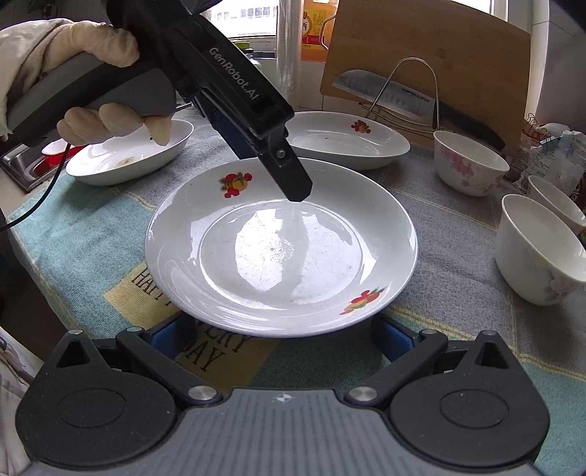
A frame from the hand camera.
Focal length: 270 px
How far back from the lens is the spot at pixel 463,57? Roughly is fine.
Answer:
Around 28 cm
How far back from the lens is the spot at pixel 495,324? Roughly is fine.
Answer:
Around 15 cm
How far back from the lens is the spot at pixel 150,78? Roughly is fine.
Answer:
Around 13 cm
How far back from the lens is the spot at pixel 244,308? Roughly is fine.
Answer:
Around 14 cm
How far back from the lens is the spot at pixel 515,281? Roughly is fine.
Answer:
Around 16 cm
How far back from the lens is the spot at pixel 192,447? Roughly is fine.
Answer:
Around 4 cm
Where along the depth axis is the spot at pixel 295,248, counting from the camera? Roughly is fine.
Answer:
Around 19 cm
